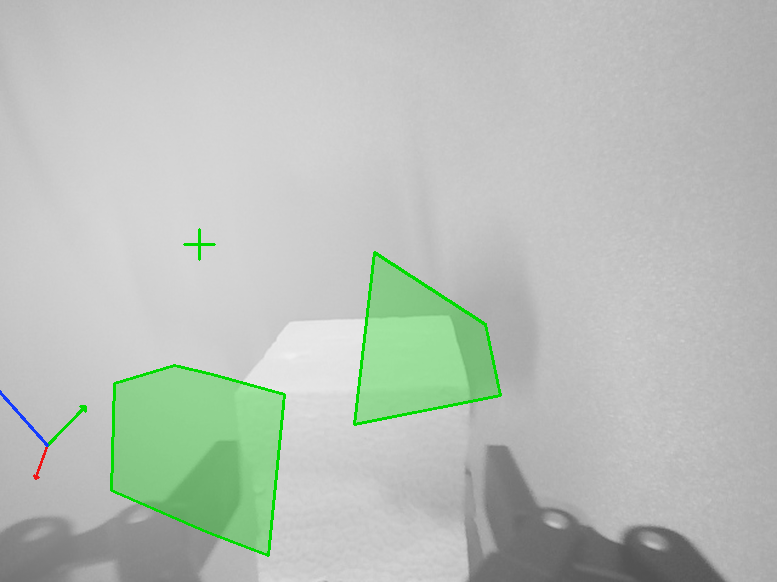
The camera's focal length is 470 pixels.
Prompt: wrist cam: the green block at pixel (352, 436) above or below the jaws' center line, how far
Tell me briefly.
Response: Move 3.0cm up.

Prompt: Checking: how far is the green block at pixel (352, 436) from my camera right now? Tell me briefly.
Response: It's roughly 12.0cm from the lens.

